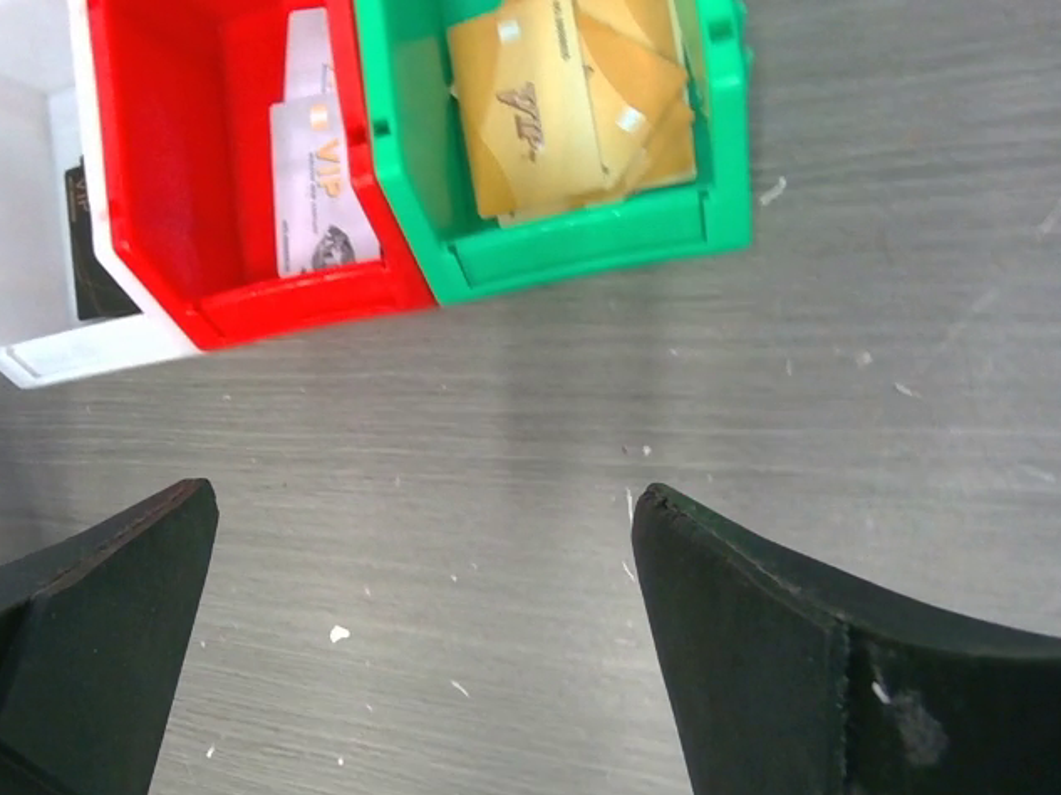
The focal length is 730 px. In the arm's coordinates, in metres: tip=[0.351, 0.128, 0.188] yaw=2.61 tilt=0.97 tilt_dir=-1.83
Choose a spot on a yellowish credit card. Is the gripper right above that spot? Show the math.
Yellowish credit card: pixel (517, 51)
Spot straight below the gripper: (574, 469)
Gap right in the image ≈ -0.017 m
Gap up in the image ≈ 0.175 m
Image right, in the arm's axes = (cos(yaw), sin(yaw)) = (cos(2.61), sin(2.61)) = (-0.862, 0.507)
Image up, in the arm's axes = (-sin(yaw), cos(yaw)) = (-0.507, -0.862)
Move = gap right × image right + gap up × image up = -0.017 × (-0.862, 0.507) + 0.175 × (-0.507, -0.862) = (-0.074, -0.159) m
Target = tip + move = (0.351, 0.128) + (-0.074, -0.159) = (0.277, -0.031) m
Length of the move = √((-0.074)² + (-0.159)²) = 0.175 m
Lined up (within 0.02 m)? 0.175 ≥ 0.02, so no
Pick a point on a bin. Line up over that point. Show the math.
Bin: pixel (186, 51)
Spot straight below the gripper: (574, 469)
Gap right in the image ≈ -0.173 m
Gap up in the image ≈ 0.198 m
Image right, in the arm's axes = (cos(yaw), sin(yaw)) = (cos(2.61), sin(2.61)) = (-0.862, 0.507)
Image up, in the arm's axes = (-sin(yaw), cos(yaw)) = (-0.507, -0.862)
Move = gap right × image right + gap up × image up = -0.173 × (-0.862, 0.507) + 0.198 × (-0.507, -0.862) = (0.049, -0.258) m
Target = tip + move = (0.351, 0.128) + (0.049, -0.258) = (0.400, -0.130) m
Length of the move = √(0.049² + (-0.258)²) = 0.263 m
Lined up to begin with (within 0.02 m)? 0.263 ≥ 0.02, so no
